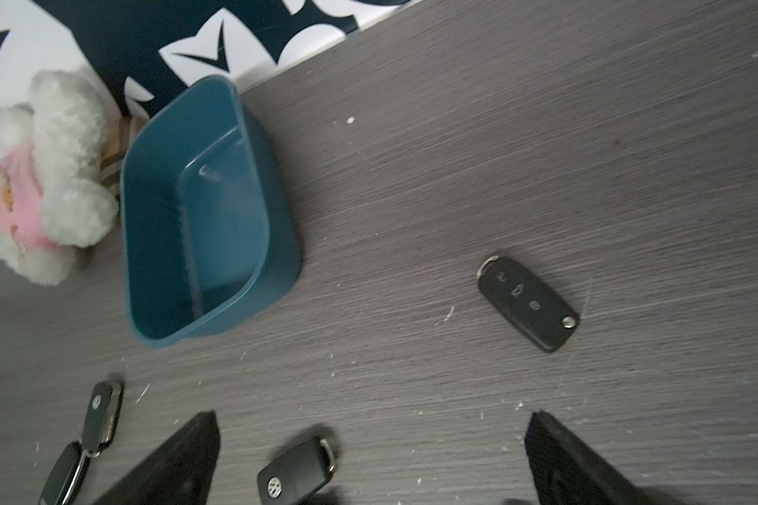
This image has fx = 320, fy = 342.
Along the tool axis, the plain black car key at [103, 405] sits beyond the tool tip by 18.2 centimetres.
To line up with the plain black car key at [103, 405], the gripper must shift left.
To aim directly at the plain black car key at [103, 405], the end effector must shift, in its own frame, down.
